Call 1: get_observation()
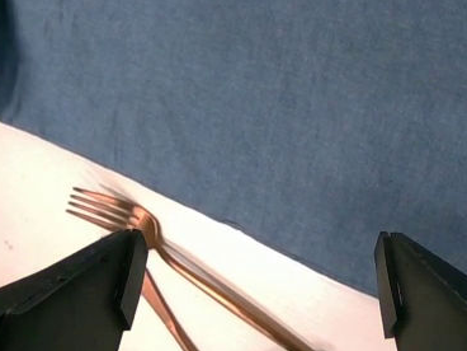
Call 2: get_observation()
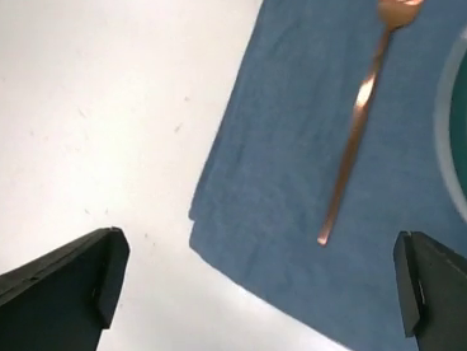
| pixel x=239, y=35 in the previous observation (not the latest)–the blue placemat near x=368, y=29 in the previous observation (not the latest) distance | 6.6 cm |
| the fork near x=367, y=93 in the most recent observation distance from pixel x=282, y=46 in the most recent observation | 7.4 cm |
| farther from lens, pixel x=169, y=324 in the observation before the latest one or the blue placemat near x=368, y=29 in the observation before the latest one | Pixel x=169, y=324 in the observation before the latest one |
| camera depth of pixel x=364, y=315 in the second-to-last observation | 26.2 cm |
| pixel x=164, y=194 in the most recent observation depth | 42.7 cm |
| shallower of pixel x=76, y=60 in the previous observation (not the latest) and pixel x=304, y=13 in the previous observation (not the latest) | Pixel x=304, y=13 in the previous observation (not the latest) |
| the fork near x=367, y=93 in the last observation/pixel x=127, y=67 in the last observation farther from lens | Pixel x=127, y=67 in the last observation |
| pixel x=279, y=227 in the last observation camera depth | 35.8 cm |
